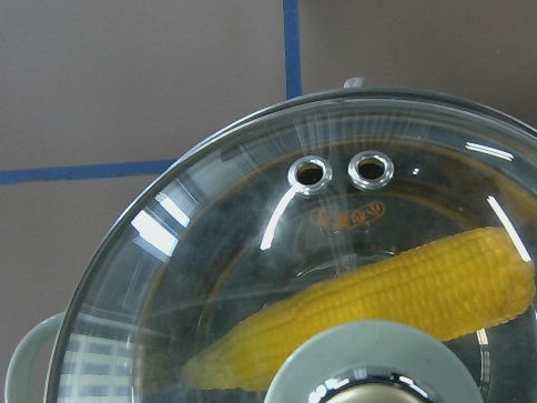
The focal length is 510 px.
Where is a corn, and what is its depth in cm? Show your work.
Position in the image: (460, 284)
Edges: (182, 373), (531, 262)
Apparent size = √((531 - 182)² + (373 - 262)²) = 366 px
Physical size ≈ 16.9 cm
Depth = focal length × physical size / apparent size = 510 × 16.9 / 366 = 23.5 cm
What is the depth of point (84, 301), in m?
0.21
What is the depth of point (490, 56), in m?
0.34
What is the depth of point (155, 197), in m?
0.22
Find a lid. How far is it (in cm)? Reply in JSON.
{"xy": [530, 273], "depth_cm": 22.8}
